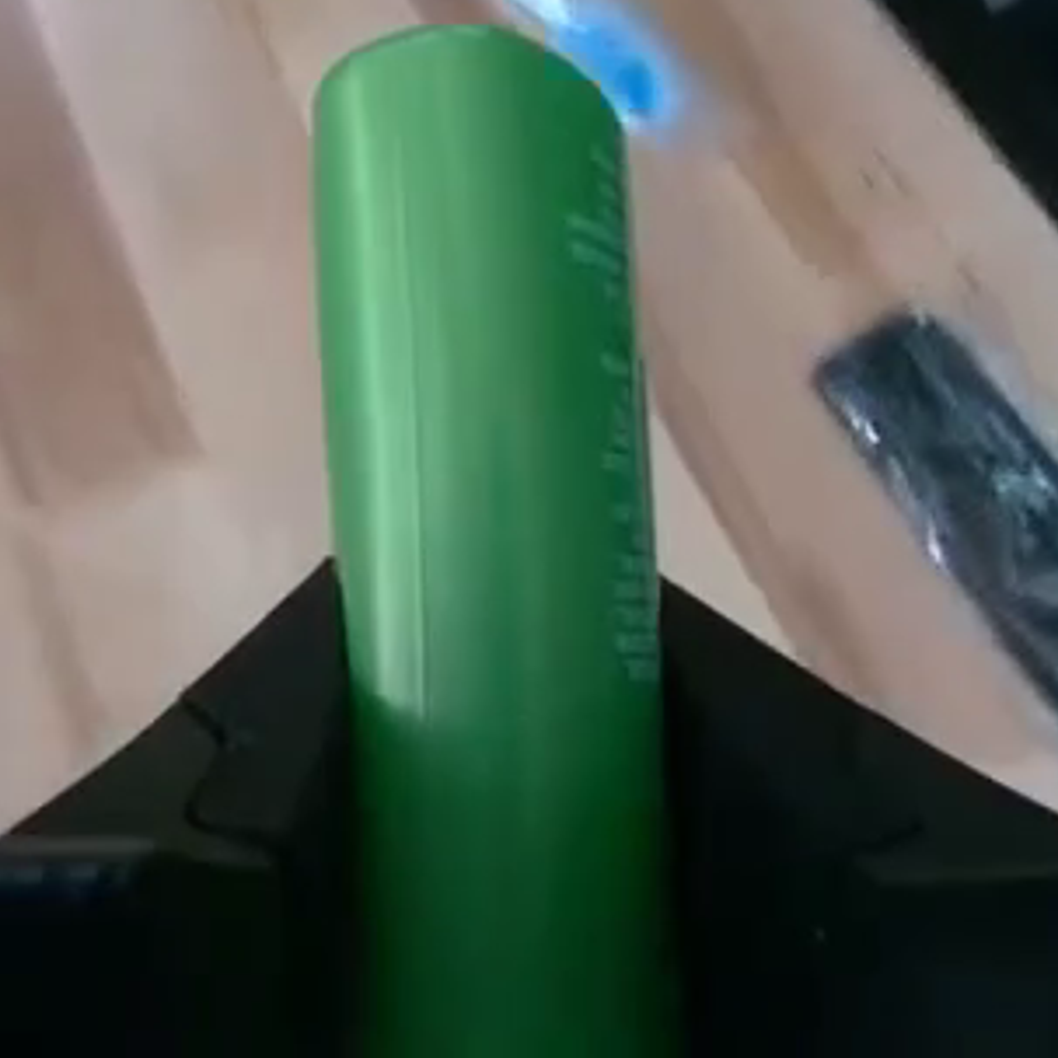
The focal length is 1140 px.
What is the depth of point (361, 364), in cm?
8.0
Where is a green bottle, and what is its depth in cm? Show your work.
Location: (473, 242)
Endpoints: (337, 553), (651, 535)
Size in pixels = √((651 - 337)² + (553 - 535)²) = 315 px
Physical size ≈ 2.2 cm
Depth = focal length · physical size / size in pixels = 1140 · 2.2 / 315 = 8.0 cm
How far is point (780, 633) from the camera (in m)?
0.207
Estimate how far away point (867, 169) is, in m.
0.238
